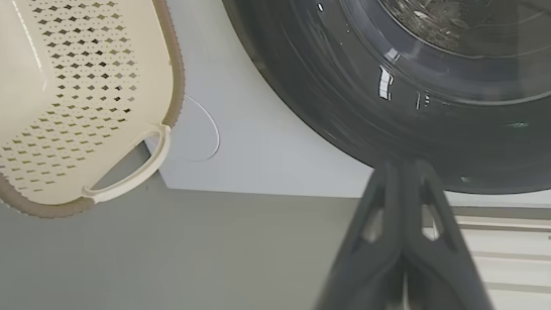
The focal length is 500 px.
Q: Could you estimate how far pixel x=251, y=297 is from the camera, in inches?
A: 39.3 in
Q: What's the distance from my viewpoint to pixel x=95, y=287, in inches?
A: 25.6 in
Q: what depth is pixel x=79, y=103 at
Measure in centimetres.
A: 55.5 cm
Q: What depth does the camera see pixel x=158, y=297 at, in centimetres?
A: 75.5 cm
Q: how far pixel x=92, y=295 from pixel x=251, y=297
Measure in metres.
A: 0.399 m
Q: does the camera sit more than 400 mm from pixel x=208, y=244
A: Yes
